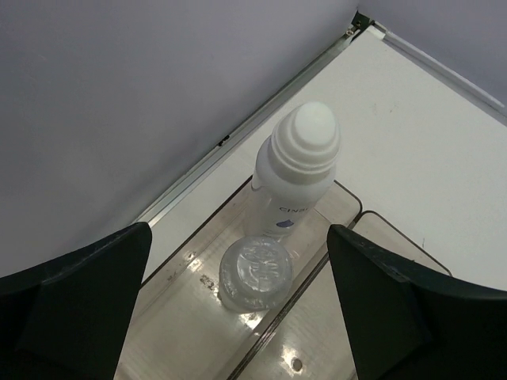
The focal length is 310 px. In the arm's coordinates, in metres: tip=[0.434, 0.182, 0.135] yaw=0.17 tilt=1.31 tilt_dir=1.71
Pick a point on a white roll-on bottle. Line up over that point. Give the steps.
White roll-on bottle: at (297, 170)
Where the gripper would land: (237, 237)
Offset right in the image ≈ 0.025 m
Offset up in the image ≈ 0.023 m
Image right, in the arm's axes = (cos(yaw), sin(yaw)) = (cos(0.17), sin(0.17)) = (0.986, 0.169)
Image up, in the arm's axes = (-sin(yaw), cos(yaw)) = (-0.169, 0.986)
Move = offset right · image right + offset up · image up = 0.025 · (0.986, 0.169) + 0.023 · (-0.169, 0.986) = (0.021, 0.027) m
New position = tip + move = (0.434, 0.182) + (0.021, 0.027) = (0.455, 0.209) m
Length of the move = √(0.021² + 0.027²) = 0.034 m
Lined up to begin with (within 0.02 m)? 0.034 ≥ 0.02, so no
